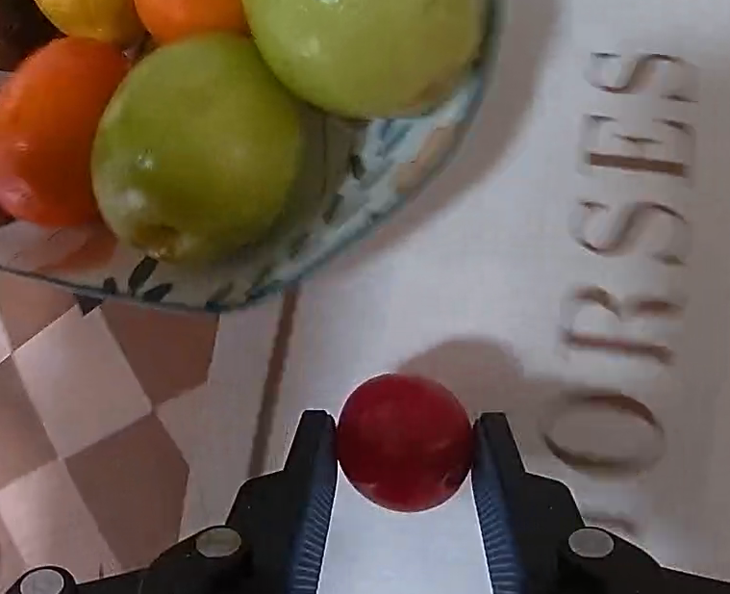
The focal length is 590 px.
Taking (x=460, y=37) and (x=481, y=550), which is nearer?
(x=460, y=37)

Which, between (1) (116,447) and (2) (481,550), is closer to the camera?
(2) (481,550)

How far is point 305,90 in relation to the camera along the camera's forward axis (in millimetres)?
123

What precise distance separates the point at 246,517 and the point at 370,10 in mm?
93

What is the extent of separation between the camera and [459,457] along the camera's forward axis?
0.377ft

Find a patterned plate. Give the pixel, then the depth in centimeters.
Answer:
(407, 164), 13.7 centimeters

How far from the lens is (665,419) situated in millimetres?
126

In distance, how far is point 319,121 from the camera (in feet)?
0.531

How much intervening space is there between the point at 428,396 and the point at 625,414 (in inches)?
1.96

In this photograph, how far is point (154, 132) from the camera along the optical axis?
124 millimetres

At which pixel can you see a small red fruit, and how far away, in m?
[404, 443], 0.114 m

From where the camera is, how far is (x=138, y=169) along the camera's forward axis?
0.415 feet

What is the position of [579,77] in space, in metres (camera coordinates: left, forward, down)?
(-0.059, 0.149, -0.061)

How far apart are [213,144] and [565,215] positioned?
0.087 m

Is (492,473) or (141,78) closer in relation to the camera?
(492,473)

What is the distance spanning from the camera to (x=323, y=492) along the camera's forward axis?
10.5cm

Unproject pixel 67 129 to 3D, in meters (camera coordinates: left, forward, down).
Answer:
(0.086, 0.151, -0.047)

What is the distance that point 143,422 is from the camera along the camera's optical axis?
0.179 metres
